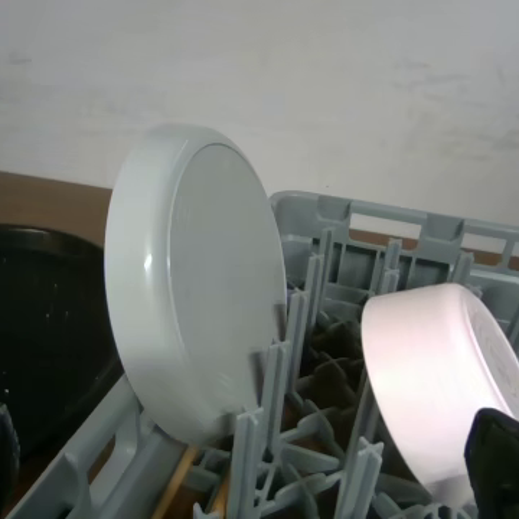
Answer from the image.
Question: Would the gripper have to move left or right to meet the round white plate near 192,240?
Answer: Left!

Question: Advance the TCP 32 centimeters along its approach direction: would it remain short of the round white plate near 192,240?
Answer: No.

